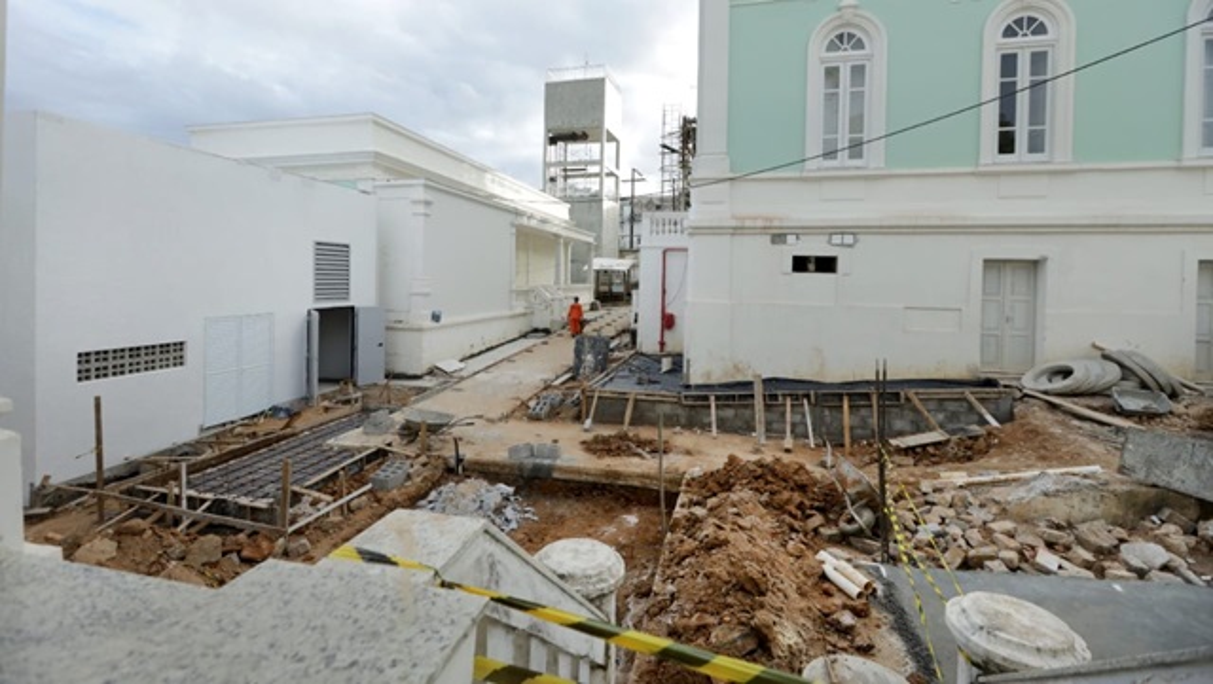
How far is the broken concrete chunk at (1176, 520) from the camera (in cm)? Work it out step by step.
Edge pixels: (1158, 513), (1195, 529)
True size ~ 39.8 cm
Size in pixels = sqrt((1195 - 1158)**2 + (529 - 513)**2) = 40 px
Focal length ~ 610 px
Depth = focal length * true size / size in pixels = 610 * 39.8 / 40 = 607.0 cm
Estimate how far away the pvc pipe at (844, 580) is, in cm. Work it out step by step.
Edge pixels: (821, 566), (859, 595)
True size ~ 38.5 cm
Size in pixels = sqrt((859 - 821)**2 + (595 - 566)**2) = 48 px
Depth = focal length * true size / size in pixels = 610 * 38.5 / 48 = 489.3 cm
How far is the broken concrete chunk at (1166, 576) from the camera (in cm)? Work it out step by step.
Edge pixels: (1143, 578), (1185, 581)
True size ~ 34.7 cm
Size in pixels = sqrt((1185 - 1143)**2 + (581 - 578)**2) = 42 px
Depth = focal length * true size / size in pixels = 610 * 34.7 / 42 = 504.0 cm
